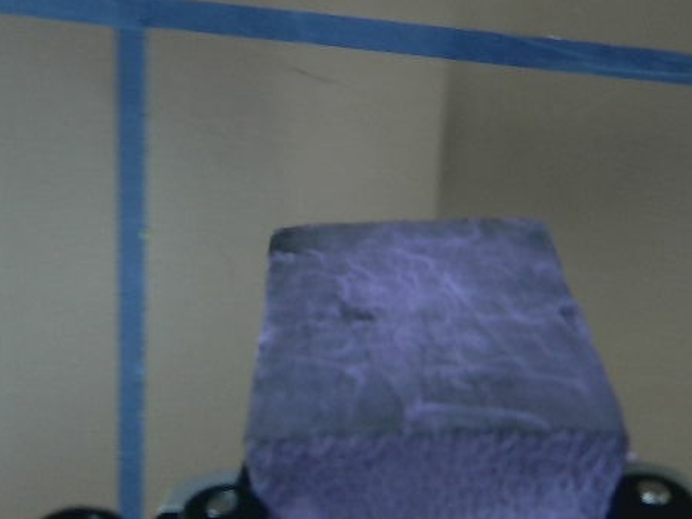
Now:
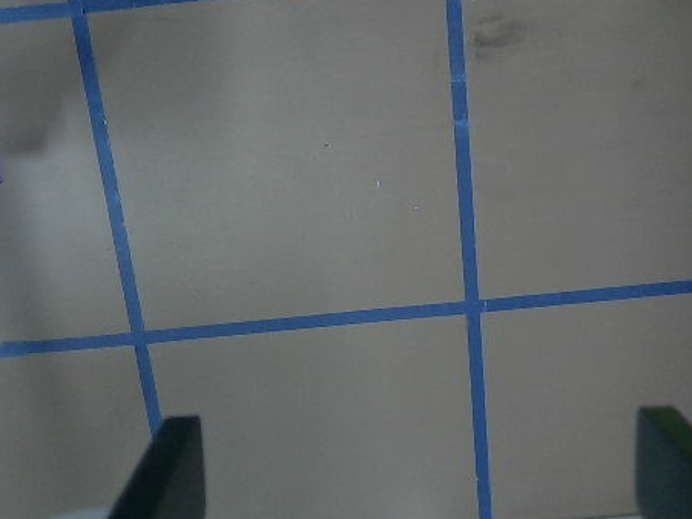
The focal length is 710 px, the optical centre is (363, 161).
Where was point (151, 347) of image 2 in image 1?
out of view
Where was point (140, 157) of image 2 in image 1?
[193, 308]
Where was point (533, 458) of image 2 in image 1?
out of view
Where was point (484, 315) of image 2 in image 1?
out of view
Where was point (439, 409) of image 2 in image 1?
out of view
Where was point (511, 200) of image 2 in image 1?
out of view
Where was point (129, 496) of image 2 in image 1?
on the gripper
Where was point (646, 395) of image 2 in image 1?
out of view
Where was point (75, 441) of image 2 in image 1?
out of view
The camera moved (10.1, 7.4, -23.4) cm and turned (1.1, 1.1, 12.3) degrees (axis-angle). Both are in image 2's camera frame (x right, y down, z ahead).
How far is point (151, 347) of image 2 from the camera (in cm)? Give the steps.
Match in image 1: out of view, so can't triangulate
Depth ≈ 52.7 cm
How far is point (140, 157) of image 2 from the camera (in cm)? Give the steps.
Match in image 1: (193, 308)
Lens distortion: small
With the camera's turn undone = (193, 308) rotated by (-1.1, -1.1, -12.3) degrees = (215, 358)
Shift in y = 358 − 157 = 201 px
Pixels from centre = 358 − 161 = 197 px
Depth = (focal length × move down − pixels from centre × move ahead) / shift = (710 × 7.4 − 197 × (-23.4)) / 201 = (5254 − (-4609.8)) / 201 = 9863.8 / 201 = 49.1 cm
